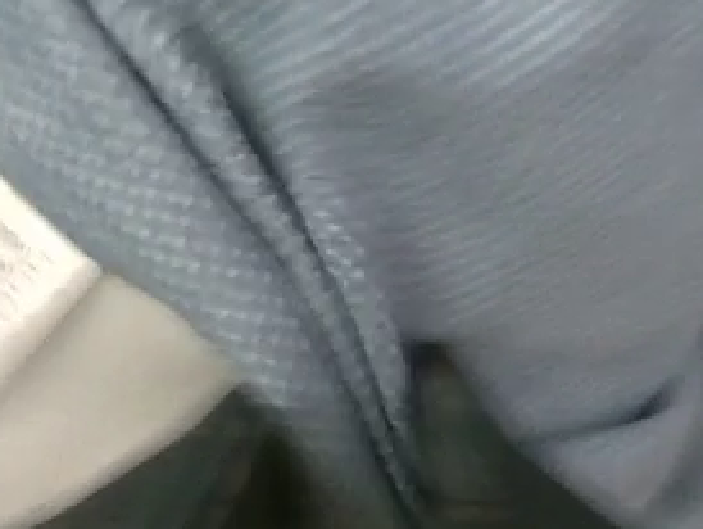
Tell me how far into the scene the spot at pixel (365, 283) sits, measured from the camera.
Maybe 114 millimeters.
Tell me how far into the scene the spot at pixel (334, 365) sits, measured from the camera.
Maybe 114 millimeters.
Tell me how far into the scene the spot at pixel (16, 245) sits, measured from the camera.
Maybe 126 millimeters.
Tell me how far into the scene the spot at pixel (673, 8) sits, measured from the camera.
Maybe 116 millimeters.
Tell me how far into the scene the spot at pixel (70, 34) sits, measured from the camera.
Maybe 111 millimeters.
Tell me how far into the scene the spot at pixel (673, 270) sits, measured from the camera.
Maybe 138 millimeters.
